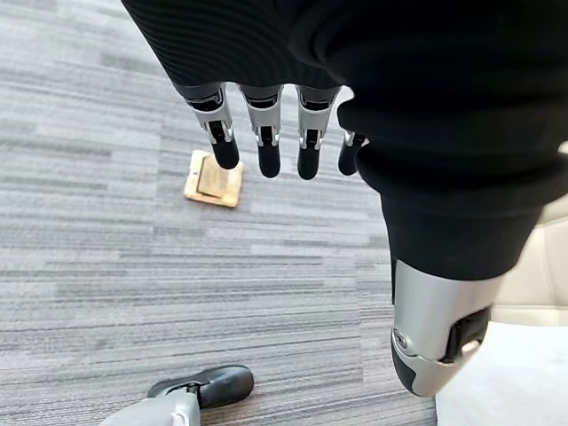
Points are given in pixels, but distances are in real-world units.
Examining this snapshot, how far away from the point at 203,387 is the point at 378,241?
0.509 metres

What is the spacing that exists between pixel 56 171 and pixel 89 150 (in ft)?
0.231

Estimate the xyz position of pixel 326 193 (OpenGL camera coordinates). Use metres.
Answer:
(0.091, 0.089, -0.705)

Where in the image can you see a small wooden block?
(215, 177)

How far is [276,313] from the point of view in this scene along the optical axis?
59.6cm

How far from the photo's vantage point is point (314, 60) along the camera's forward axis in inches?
2.49

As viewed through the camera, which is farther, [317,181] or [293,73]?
[317,181]

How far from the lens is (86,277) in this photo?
50.3 cm

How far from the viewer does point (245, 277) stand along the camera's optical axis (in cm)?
59.3

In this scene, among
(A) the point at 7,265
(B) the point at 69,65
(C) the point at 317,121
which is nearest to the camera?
(C) the point at 317,121

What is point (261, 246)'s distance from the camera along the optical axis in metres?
0.620

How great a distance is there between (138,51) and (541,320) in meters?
1.090

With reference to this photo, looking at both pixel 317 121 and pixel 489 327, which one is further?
pixel 489 327

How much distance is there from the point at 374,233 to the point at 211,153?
1.465 ft

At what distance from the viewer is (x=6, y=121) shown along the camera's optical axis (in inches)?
20.65

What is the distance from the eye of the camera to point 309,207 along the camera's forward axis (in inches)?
26.81

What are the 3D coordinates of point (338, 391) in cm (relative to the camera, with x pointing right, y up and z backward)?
(10.3, -35.2, -59.9)

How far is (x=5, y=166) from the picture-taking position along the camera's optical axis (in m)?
0.506
